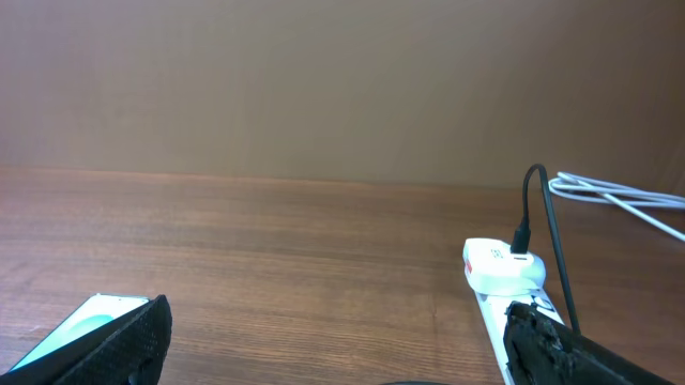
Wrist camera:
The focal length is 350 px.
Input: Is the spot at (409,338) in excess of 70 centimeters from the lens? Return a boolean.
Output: False
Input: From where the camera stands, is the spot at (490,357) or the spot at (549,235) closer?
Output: spot at (490,357)
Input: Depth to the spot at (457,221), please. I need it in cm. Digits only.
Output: 51.4
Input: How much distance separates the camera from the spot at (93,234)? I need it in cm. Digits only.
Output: 47.3
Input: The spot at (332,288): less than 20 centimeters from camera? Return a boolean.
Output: False
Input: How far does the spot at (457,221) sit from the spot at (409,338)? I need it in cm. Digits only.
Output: 24.1
